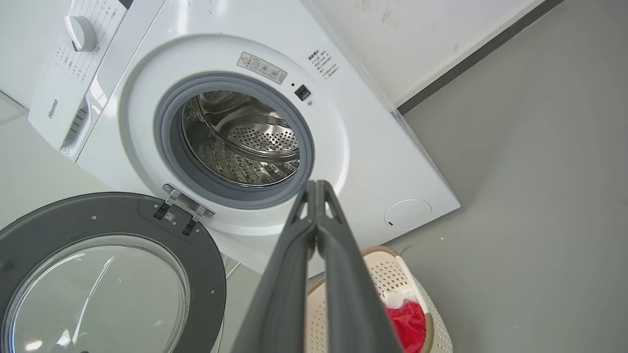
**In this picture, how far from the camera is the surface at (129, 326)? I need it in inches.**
18.5

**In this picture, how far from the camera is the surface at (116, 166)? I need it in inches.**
21.7

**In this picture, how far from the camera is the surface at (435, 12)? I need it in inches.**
32.5

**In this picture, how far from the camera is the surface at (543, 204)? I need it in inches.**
19.0

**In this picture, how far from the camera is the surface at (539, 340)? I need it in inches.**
14.6

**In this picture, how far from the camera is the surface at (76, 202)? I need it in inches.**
18.4

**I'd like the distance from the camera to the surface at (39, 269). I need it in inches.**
16.1

